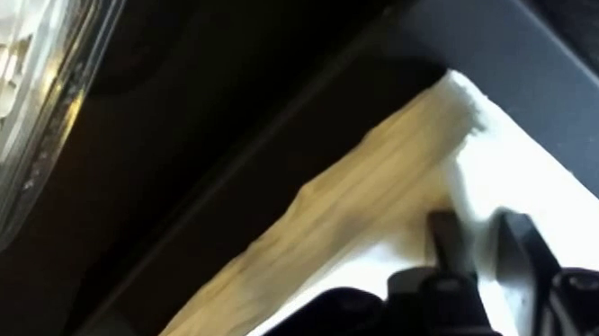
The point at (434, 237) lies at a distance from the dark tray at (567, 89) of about 79 millimetres.
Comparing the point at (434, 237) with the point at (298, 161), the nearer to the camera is the point at (434, 237).
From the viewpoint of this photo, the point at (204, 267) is 255 millimetres away.
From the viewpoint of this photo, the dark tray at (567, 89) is 198 millimetres away.
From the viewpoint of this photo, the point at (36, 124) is 186 millimetres away.
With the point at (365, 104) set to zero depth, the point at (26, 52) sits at -35 millimetres.
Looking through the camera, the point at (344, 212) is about 209 millimetres away.
